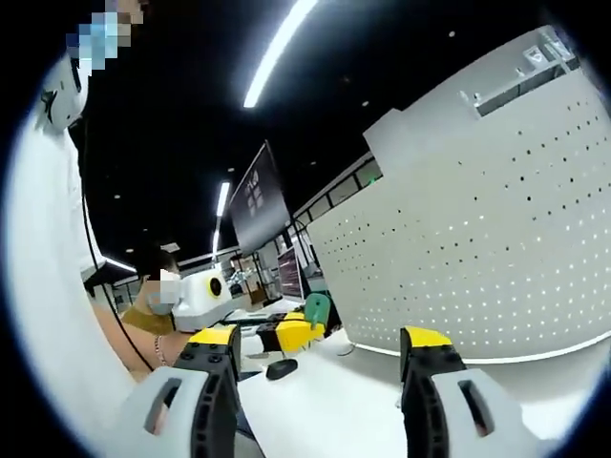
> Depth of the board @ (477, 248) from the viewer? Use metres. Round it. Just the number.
0.22
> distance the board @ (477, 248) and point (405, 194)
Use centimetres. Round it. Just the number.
14
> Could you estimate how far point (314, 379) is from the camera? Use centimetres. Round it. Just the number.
40
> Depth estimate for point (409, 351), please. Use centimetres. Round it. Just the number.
7
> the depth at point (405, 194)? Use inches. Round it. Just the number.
12
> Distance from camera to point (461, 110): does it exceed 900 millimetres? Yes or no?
Yes.
